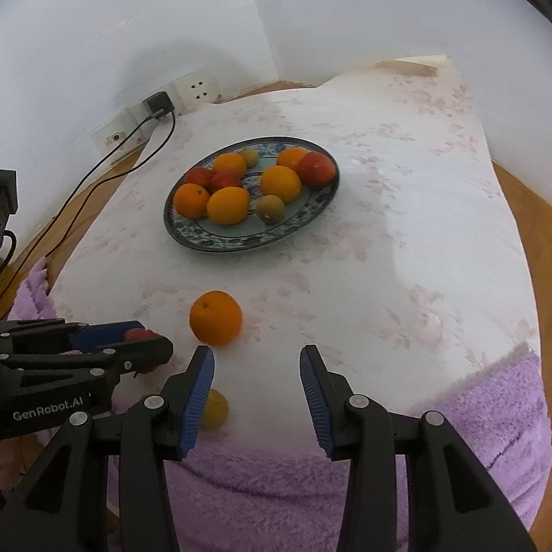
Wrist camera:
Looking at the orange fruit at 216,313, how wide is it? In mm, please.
About 34 mm.
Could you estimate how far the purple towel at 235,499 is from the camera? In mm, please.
About 105 mm.
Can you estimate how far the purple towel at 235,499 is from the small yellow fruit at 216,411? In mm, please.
About 54 mm.
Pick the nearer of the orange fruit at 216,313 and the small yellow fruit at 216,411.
The small yellow fruit.
